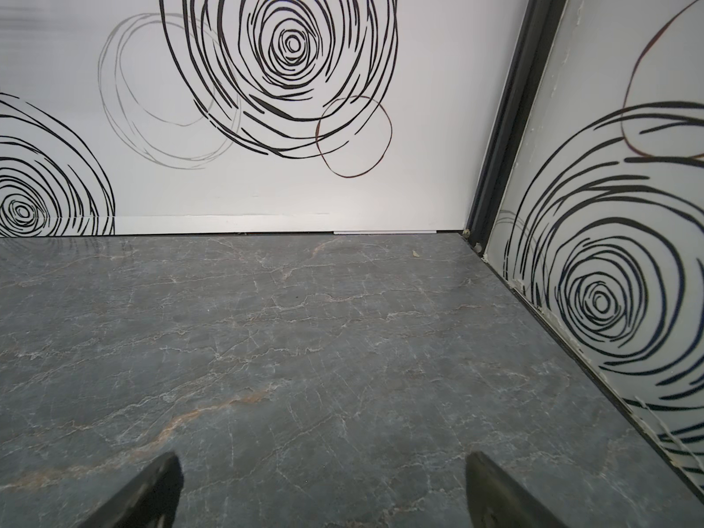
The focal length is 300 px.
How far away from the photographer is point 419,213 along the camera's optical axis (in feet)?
1.766

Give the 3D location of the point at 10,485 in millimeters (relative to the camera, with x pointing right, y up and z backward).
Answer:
(-214, -130, -164)

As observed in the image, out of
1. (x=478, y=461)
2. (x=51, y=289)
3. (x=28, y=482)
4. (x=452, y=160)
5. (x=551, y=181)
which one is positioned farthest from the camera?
(x=452, y=160)

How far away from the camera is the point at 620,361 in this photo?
318 mm

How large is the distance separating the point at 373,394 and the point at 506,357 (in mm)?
132

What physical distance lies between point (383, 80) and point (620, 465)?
46.5cm

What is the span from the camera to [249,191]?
0.483 m

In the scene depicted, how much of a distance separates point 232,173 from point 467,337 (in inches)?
15.99

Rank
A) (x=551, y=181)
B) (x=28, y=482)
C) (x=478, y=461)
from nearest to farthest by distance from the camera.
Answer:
(x=478, y=461) < (x=28, y=482) < (x=551, y=181)

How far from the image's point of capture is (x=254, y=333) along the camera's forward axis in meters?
0.285

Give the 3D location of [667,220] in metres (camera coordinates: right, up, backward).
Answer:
(0.270, 0.035, -0.283)

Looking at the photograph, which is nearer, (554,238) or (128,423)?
(128,423)

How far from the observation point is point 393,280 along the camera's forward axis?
0.378 m

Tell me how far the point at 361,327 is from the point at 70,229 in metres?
0.524

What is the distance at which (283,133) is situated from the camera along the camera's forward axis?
457mm

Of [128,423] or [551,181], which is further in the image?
[551,181]

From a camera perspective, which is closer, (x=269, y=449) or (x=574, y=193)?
(x=269, y=449)

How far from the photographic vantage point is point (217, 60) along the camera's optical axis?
0.402m

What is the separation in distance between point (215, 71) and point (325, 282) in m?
0.327

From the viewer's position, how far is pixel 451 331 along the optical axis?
0.310 m

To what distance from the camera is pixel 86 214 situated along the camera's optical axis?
0.456 meters

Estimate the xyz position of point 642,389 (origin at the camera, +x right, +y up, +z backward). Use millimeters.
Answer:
(264, -107, -300)

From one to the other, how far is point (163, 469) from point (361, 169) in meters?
0.469
